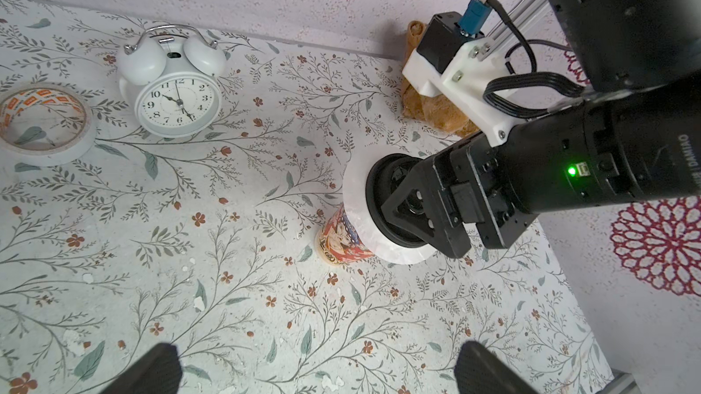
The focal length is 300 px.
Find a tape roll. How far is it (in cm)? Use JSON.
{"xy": [42, 127], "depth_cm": 35.0}
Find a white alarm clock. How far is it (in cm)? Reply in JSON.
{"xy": [170, 66], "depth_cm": 31.9}
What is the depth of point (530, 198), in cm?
18.8
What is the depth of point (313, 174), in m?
0.468
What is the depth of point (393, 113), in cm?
59.4
